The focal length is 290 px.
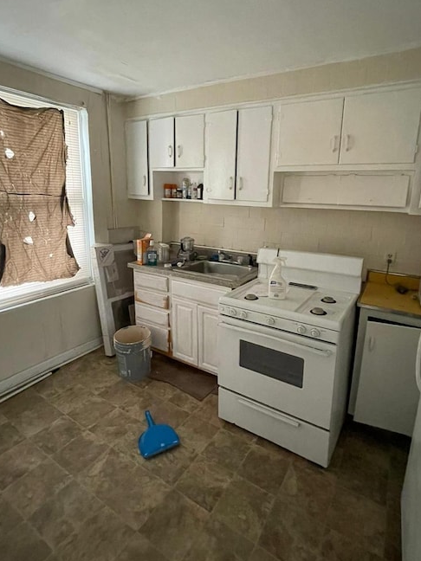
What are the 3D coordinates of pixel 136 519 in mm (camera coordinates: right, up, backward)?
(-374, -1220, -1666)

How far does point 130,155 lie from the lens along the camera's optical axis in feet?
10.3

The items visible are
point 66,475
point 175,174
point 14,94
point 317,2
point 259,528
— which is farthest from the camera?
point 175,174

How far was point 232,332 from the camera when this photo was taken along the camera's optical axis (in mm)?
2062

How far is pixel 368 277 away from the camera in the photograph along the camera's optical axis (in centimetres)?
232

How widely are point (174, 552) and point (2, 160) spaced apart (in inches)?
108

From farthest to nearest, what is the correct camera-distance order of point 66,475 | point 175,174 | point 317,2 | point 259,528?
point 175,174, point 66,475, point 259,528, point 317,2

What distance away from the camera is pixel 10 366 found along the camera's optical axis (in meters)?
2.63

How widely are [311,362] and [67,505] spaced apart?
5.06 feet

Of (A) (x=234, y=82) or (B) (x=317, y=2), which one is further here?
(A) (x=234, y=82)

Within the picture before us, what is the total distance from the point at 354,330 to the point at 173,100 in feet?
8.46

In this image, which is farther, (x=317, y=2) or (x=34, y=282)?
(x=34, y=282)

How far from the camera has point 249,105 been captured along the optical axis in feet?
7.53

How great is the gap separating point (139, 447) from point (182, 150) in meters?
2.44

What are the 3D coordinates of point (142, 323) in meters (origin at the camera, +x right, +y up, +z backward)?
(-0.69, -0.42, -3.12)

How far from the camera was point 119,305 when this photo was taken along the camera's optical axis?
10.7ft

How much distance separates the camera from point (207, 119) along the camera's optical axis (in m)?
2.52

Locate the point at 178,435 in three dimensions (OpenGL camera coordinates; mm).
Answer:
(-212, -1067, -2186)

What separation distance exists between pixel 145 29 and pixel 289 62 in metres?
1.04

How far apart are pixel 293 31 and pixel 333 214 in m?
1.34

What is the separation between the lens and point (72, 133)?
2.76 metres

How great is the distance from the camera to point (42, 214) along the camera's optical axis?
2609mm

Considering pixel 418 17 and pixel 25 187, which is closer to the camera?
pixel 418 17
